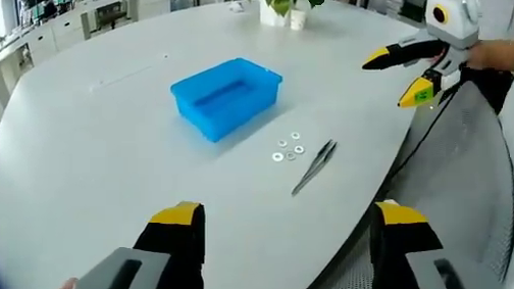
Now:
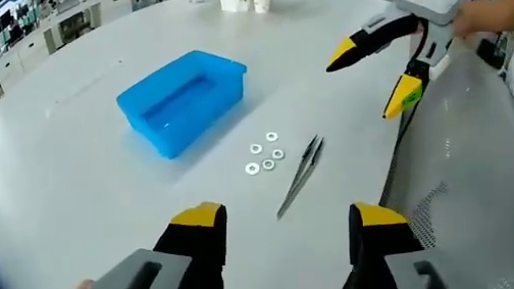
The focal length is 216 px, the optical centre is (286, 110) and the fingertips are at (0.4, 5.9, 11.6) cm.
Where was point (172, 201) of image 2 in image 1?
[211, 177]
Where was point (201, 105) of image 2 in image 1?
[241, 103]
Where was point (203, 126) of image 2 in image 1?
[242, 119]
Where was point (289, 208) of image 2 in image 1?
[301, 189]
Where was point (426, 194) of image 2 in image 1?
[416, 195]
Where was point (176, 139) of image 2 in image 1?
[220, 127]
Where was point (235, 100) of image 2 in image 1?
[269, 103]
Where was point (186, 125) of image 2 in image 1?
[229, 116]
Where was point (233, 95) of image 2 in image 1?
[267, 99]
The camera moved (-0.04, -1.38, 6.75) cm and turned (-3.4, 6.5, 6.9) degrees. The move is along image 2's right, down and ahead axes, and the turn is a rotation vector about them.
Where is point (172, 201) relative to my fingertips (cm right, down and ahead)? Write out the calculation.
Same point in image 1: (211, 177)
Lens distortion: too large to triangulate
Estimated depth ≈ 19.4 cm
Right of the camera ≈ -12.2 cm
Down from the camera ≈ 9.8 cm
From the fingertips = (right, down, depth) - fingertips = (-12.2, 9.8, 19.4) - (0.4, 5.9, 11.6) = (-12.6, 3.9, 7.8) cm
Between the fingers? no
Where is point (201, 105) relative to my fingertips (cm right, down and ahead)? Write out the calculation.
Same point in image 1: (241, 103)
Lens distortion: too large to triangulate
Estimated depth ≈ 25.1 cm
Right of the camera ≈ -10.4 cm
Down from the camera ≈ -0.6 cm
From the fingertips = (right, down, depth) - fingertips = (-10.4, -0.6, 25.1) - (0.4, 5.9, 11.6) = (-10.8, -6.5, 13.5) cm
Between the fingers? no
